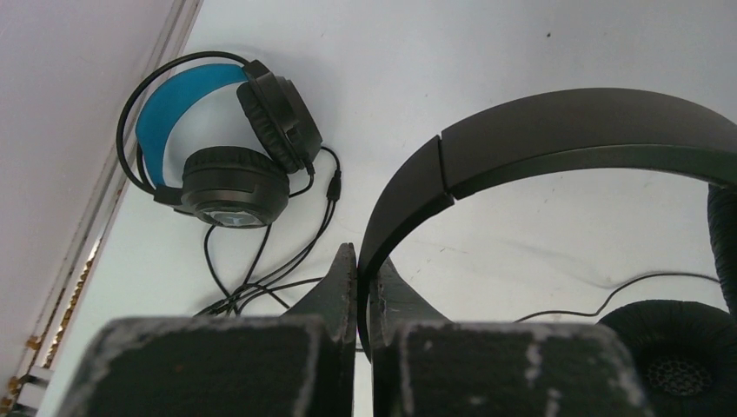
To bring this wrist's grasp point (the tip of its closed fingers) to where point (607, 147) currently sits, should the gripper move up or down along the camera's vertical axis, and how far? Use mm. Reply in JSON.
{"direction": "up", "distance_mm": 30}

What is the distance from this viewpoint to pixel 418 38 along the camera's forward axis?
1.500 ft

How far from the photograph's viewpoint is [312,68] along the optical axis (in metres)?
0.454

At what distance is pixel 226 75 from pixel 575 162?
43.4 cm

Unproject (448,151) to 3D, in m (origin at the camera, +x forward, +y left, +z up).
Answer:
(0.090, -0.019, 0.014)

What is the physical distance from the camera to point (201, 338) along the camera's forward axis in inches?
1.32

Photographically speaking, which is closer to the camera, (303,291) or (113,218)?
(303,291)

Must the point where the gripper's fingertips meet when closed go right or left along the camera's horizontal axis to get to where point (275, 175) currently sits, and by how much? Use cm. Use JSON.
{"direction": "left", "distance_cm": 8.8}

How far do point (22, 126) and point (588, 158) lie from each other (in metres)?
0.501

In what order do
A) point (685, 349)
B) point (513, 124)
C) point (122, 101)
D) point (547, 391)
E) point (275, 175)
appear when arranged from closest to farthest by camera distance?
point (547, 391)
point (513, 124)
point (685, 349)
point (275, 175)
point (122, 101)

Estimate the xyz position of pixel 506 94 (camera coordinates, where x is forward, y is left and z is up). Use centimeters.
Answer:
(44.0, -15.9, 13.6)

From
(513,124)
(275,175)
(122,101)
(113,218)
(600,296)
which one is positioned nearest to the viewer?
(513,124)

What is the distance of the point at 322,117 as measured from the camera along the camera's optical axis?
441 millimetres

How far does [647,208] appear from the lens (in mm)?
409

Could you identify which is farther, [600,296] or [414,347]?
[600,296]

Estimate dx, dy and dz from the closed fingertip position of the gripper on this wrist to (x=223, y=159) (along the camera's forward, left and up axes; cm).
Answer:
(17.7, 12.6, 6.1)

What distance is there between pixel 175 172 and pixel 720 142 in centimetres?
46.7

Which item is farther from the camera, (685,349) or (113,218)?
(113,218)

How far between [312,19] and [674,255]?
49.9cm

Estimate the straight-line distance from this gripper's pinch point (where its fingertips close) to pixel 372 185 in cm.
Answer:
27.7

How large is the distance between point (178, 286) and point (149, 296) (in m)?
0.033

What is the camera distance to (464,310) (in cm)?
39.4

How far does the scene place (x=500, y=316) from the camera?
39.2 centimetres

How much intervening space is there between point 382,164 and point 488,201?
125 millimetres

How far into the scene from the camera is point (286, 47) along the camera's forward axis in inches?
18.11

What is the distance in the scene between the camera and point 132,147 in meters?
0.408

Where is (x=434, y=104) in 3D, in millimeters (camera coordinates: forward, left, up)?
(440, -74, 123)
